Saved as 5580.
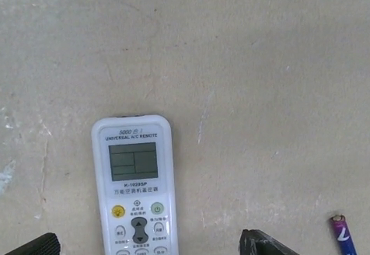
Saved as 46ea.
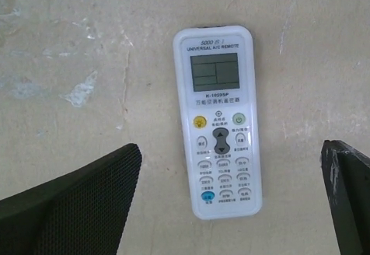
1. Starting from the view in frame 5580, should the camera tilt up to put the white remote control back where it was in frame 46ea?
No
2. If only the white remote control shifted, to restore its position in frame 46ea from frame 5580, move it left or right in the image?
Right
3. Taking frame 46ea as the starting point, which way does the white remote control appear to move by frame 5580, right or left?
Left
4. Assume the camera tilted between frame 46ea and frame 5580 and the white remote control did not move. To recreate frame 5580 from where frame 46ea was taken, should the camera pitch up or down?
Up
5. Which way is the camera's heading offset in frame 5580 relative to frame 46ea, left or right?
Right
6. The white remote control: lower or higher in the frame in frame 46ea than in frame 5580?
Higher
